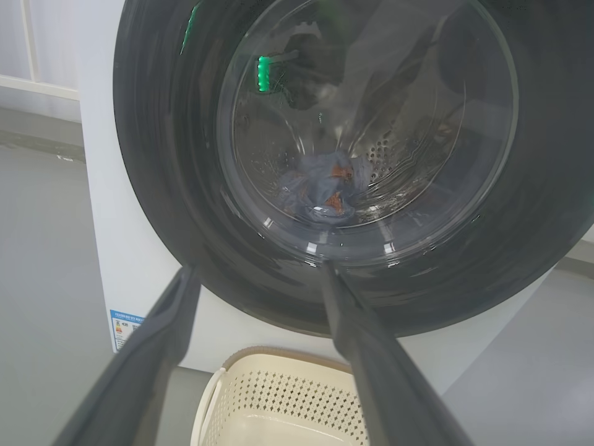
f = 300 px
1. Estimate, in the real 3D scene, the distance from the surface at 117,327 to the surface at 383,69. Report lengths in millimeters.
534
2. Give me the range from the camera to the surface at 550,230. Report lengths in millimeters.
322
3. Please report the distance between the lens and the surface at 119,172. Report lengths in millimeters.
342
4. In terms of distance from the camera, by what margin does the surface at 117,327 exceed the surface at 383,69? Report lengths in millimeters.
176
5. From where the camera stands, is the surface at 487,360 or the surface at 132,183 closer?
surface at 132,183
6. How far does the surface at 502,208 lie from the point of view of this shot? Report lengths in millimeters.
327
7. Give me the direct distance from the surface at 487,360 to the surface at 132,183. Report lengths in millimeters.
888
8. What is the true 3D distance from the surface at 550,230 to the surface at 119,172? Report lengths in millimeters.
478
